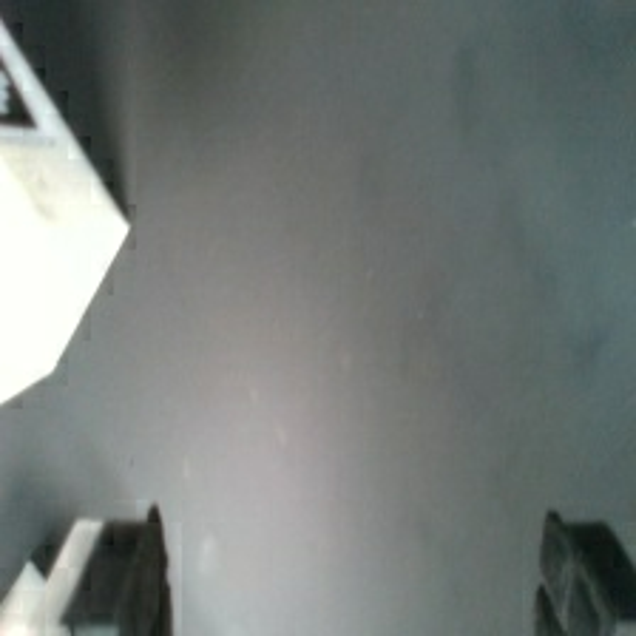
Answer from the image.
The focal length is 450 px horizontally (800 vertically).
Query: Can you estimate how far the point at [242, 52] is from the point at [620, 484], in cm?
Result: 15 centimetres.
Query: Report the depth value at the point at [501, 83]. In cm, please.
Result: 12 centimetres.
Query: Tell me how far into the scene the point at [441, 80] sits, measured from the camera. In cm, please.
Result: 12 centimetres.
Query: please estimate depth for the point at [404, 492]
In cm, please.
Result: 15 centimetres.
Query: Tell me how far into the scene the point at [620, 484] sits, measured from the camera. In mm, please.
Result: 153 millimetres.
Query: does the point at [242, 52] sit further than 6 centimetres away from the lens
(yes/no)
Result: Yes.
